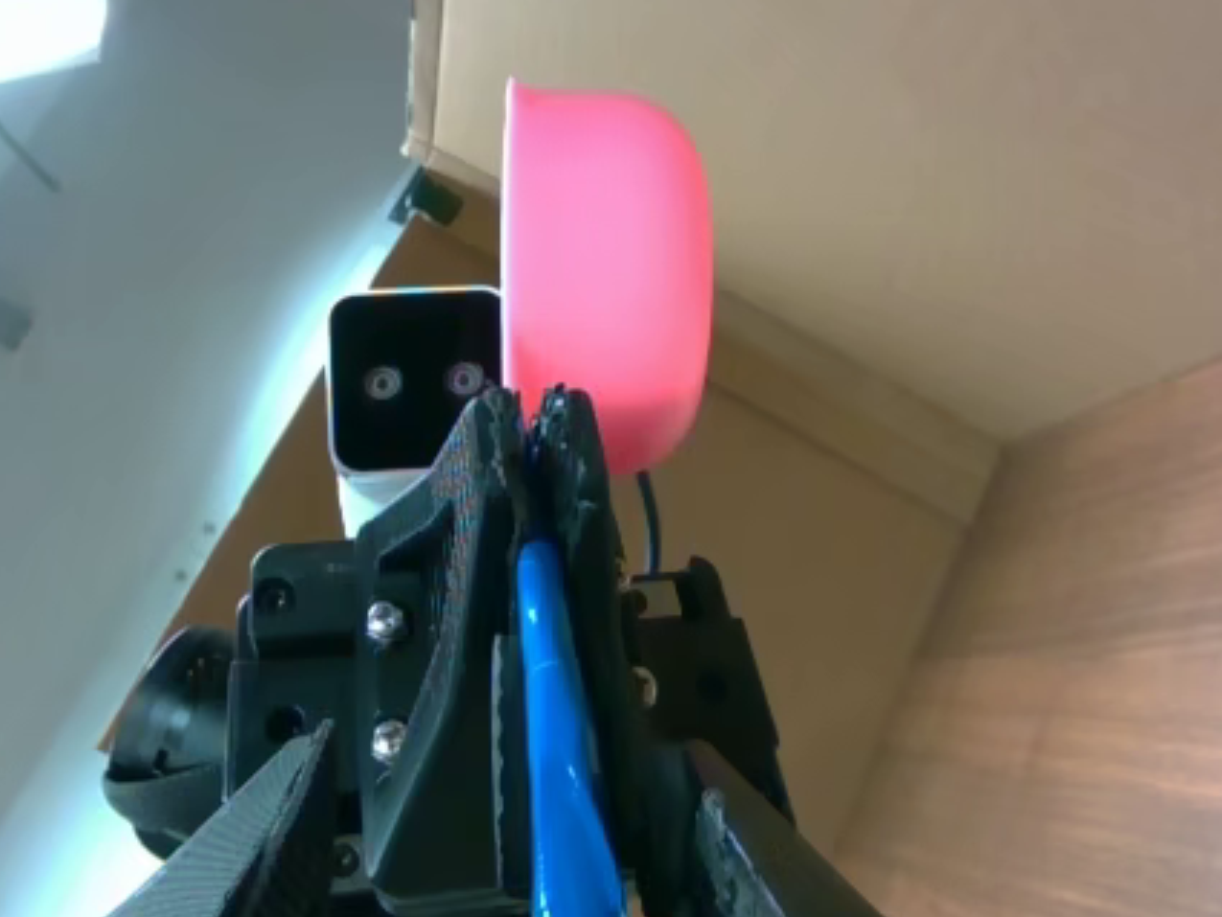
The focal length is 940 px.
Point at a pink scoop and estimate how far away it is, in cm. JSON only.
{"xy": [605, 194], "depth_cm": 15.0}
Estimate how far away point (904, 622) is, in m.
1.034
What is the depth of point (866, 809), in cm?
95.7
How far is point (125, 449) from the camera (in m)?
2.461
